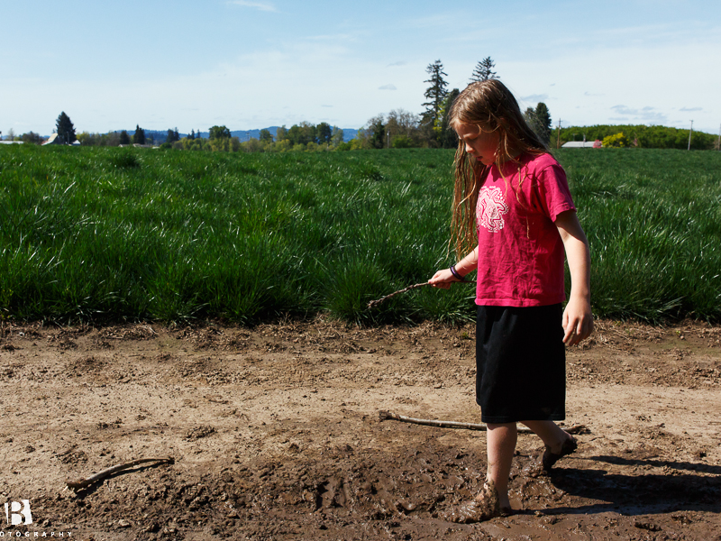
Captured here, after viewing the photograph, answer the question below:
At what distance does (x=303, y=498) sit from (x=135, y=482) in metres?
0.62

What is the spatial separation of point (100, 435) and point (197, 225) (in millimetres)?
3094

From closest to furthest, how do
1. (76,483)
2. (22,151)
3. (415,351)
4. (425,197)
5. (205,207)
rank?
(76,483) → (415,351) → (205,207) → (425,197) → (22,151)

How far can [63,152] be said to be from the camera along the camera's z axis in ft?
42.7

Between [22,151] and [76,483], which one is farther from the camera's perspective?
[22,151]

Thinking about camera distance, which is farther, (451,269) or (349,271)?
(349,271)

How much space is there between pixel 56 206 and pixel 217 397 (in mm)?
3371

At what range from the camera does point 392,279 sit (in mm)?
4364

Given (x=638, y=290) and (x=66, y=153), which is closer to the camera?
(x=638, y=290)

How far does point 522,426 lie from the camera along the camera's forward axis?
105 inches

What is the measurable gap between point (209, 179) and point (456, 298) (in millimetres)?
5290

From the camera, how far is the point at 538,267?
6.27 ft

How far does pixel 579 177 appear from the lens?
955 centimetres

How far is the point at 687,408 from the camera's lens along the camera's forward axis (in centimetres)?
288

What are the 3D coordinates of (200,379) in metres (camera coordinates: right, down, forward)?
(-0.86, 0.58, 3.02)

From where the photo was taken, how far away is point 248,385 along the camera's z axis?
2976 millimetres

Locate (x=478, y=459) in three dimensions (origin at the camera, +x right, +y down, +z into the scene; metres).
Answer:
(0.48, 0.78, 2.35)

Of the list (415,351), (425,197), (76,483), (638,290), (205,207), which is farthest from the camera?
(425,197)

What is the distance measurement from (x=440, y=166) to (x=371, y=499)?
1582 centimetres

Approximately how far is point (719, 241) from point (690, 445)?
3766mm

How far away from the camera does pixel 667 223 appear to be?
6.02 metres

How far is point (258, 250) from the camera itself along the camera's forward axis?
4.35m

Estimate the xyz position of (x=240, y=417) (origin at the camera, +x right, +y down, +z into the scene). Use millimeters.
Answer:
(-560, 681, 2616)
